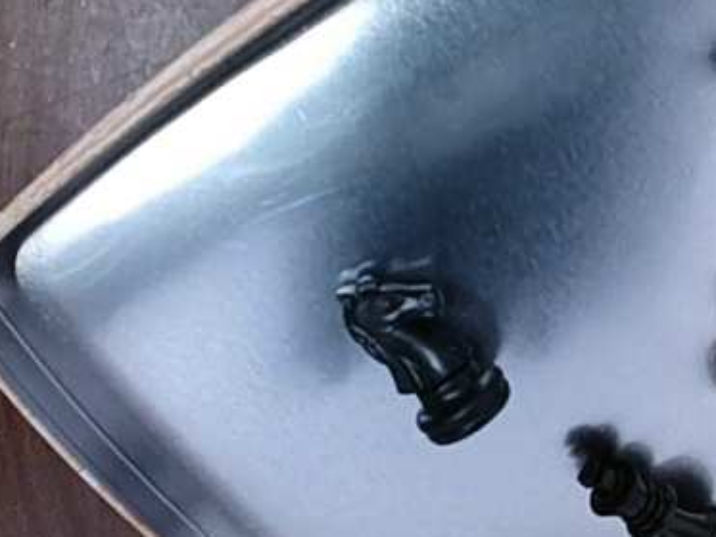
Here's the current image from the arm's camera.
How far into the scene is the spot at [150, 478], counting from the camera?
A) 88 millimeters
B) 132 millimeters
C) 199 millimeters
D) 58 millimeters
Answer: B
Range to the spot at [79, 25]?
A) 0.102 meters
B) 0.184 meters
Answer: A
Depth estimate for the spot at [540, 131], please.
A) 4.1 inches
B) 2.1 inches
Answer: A
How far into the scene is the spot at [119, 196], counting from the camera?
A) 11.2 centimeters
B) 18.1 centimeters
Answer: A
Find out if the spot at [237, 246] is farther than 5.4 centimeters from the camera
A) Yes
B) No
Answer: A
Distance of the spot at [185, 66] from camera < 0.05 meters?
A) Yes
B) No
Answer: B
